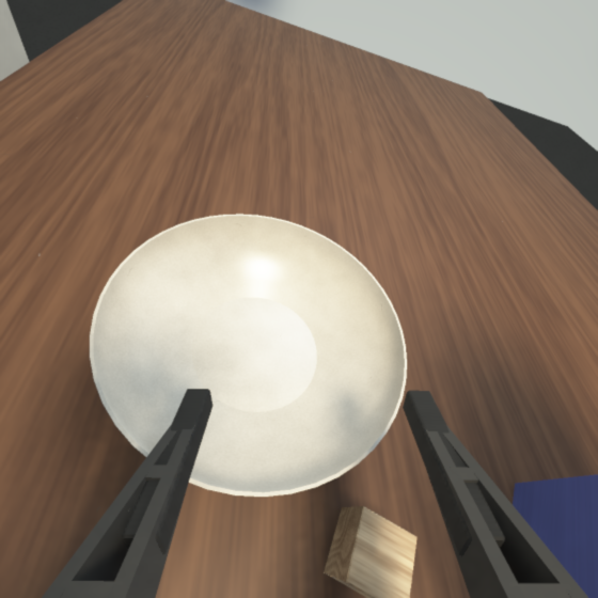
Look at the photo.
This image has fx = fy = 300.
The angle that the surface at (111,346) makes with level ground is 58 deg.
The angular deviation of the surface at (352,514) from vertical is 0 deg.
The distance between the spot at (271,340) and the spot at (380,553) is 10.2cm.
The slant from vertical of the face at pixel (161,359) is 59 deg.
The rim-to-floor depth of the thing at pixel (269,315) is 3.4cm.
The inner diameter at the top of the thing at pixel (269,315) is 13.6cm.
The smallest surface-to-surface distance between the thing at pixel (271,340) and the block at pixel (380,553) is 1.7cm.
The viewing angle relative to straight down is 39 deg.
